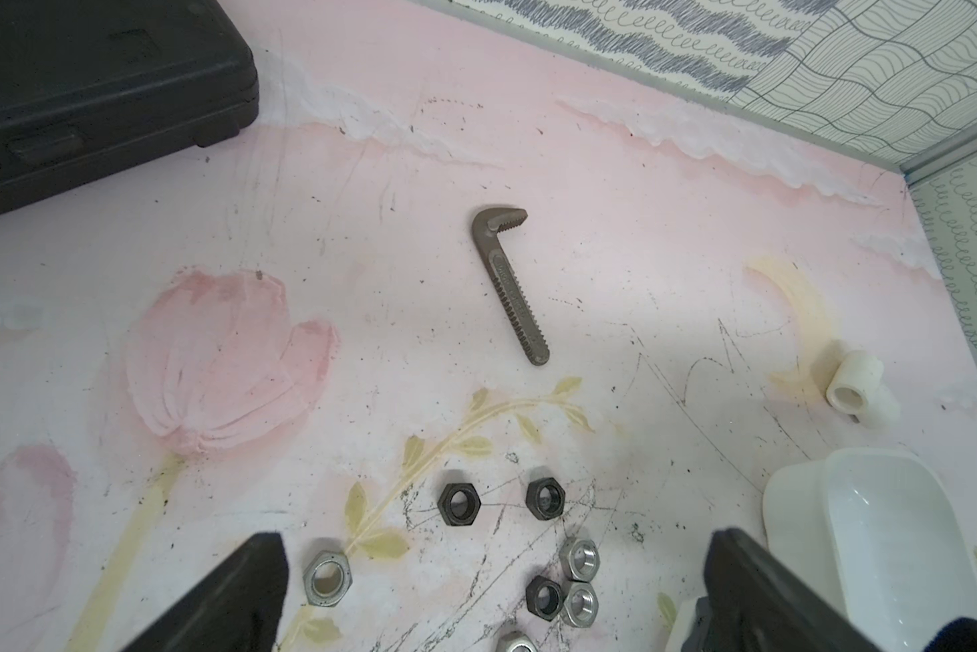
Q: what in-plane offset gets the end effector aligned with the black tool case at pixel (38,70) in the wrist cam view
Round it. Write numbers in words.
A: Twenty-six centimetres left and eight centimetres up
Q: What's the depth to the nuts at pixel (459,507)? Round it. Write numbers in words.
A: Thirty-two centimetres
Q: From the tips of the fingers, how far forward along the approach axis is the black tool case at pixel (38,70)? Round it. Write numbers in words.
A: Twenty-one centimetres
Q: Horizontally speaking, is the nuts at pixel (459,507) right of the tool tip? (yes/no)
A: No
